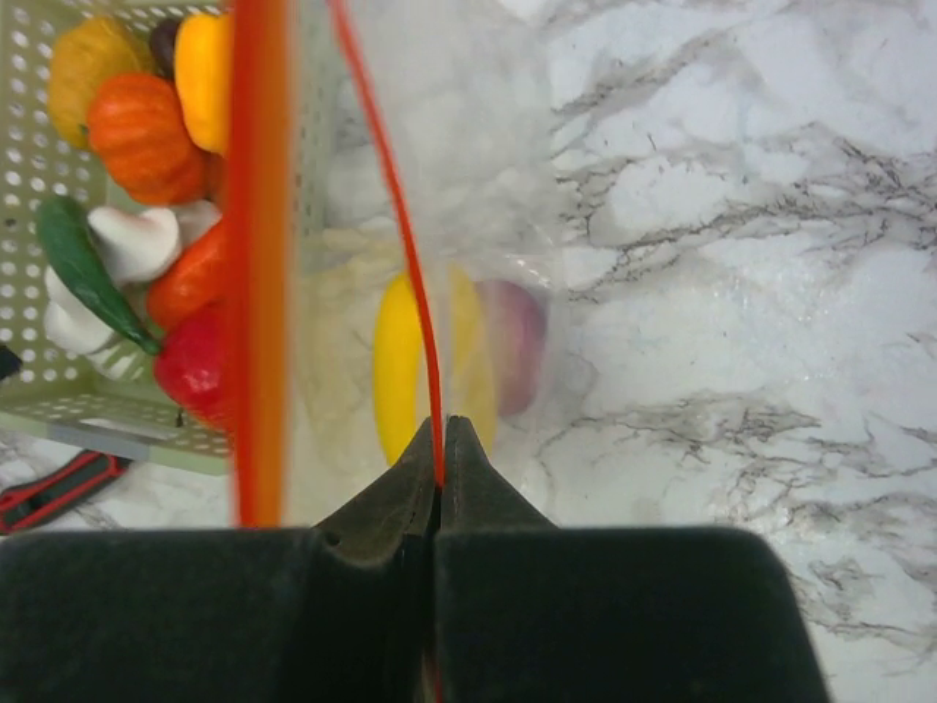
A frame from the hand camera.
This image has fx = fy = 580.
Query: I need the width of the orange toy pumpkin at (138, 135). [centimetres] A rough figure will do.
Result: 5
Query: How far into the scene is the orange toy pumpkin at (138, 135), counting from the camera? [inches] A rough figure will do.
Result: 13
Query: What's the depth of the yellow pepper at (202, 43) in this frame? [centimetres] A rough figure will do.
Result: 33
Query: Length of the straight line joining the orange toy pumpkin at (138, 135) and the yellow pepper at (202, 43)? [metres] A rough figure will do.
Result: 0.07
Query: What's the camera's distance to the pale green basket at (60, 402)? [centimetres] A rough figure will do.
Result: 40
